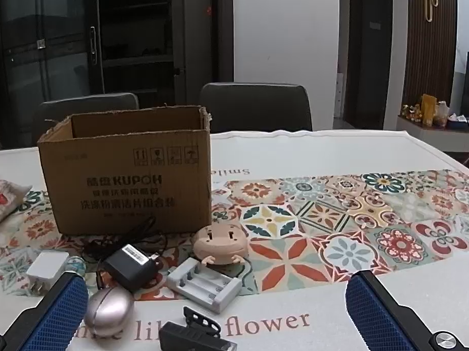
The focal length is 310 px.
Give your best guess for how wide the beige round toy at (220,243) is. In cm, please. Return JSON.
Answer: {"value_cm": 6.6}
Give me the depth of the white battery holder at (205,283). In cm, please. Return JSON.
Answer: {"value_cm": 34.3}
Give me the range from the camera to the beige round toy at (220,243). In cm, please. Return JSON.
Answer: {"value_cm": 36.5}
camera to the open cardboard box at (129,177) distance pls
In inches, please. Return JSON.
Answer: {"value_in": 15.3}
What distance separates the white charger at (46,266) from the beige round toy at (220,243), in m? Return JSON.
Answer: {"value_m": 0.218}
